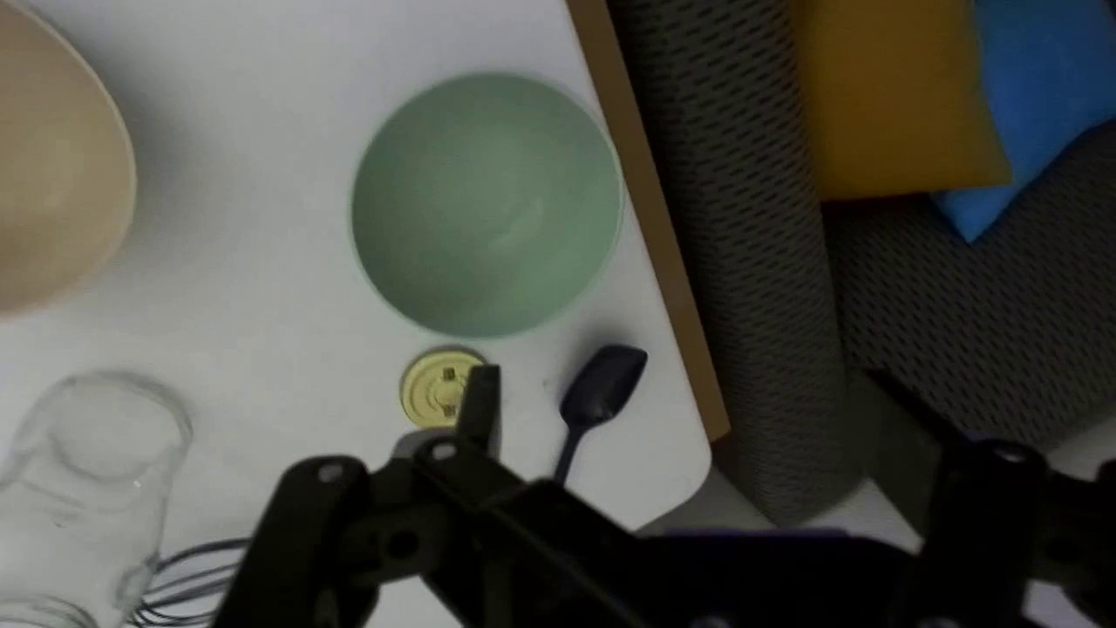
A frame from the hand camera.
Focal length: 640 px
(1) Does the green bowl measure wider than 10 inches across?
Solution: No
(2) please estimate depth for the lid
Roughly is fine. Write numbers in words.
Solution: Eighteen inches
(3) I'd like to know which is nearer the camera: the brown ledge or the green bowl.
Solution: The green bowl
